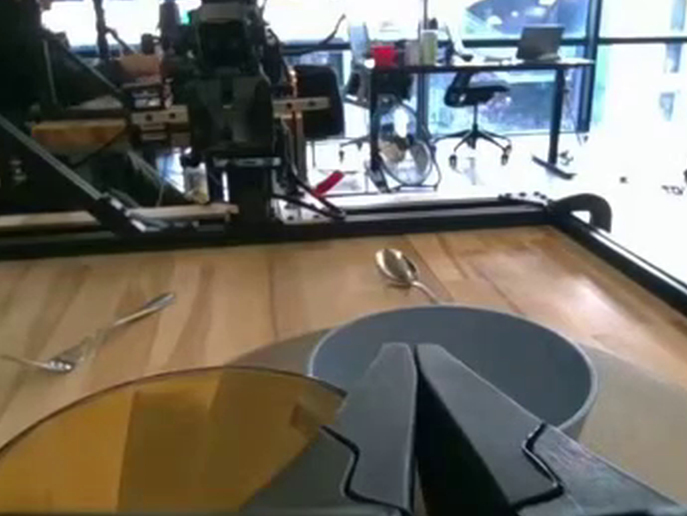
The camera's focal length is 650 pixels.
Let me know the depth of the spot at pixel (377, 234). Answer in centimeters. 77.1 cm, roughly.
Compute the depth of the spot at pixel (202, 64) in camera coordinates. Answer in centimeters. Roughly 55.6 cm from the viewpoint.
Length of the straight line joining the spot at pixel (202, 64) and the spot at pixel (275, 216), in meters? Close to 0.245 m.
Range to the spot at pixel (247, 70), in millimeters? Roughly 556 mm.
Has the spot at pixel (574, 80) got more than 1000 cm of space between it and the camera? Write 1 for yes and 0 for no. 0
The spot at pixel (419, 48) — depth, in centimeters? 427.7 cm or so.
